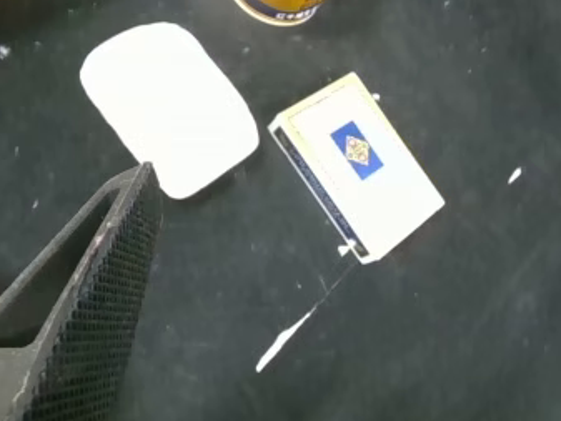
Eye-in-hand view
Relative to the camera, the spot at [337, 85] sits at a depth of 30.7 cm.
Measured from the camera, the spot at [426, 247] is 32.0 cm away.
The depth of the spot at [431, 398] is 29.4 cm.
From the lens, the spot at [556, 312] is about 34.4 cm away.
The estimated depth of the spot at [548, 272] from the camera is 35.0 cm.
